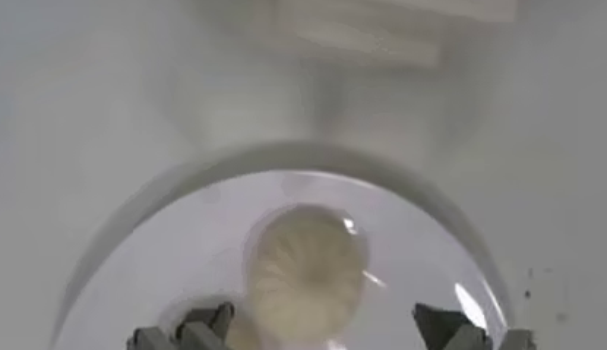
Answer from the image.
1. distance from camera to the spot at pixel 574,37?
40.0 centimeters
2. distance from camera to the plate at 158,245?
31.4 centimeters
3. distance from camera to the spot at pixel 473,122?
37.7 centimeters
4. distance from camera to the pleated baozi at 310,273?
33.1 centimeters
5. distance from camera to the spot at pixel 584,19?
40.3 centimeters
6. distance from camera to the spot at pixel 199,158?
33.9 centimeters
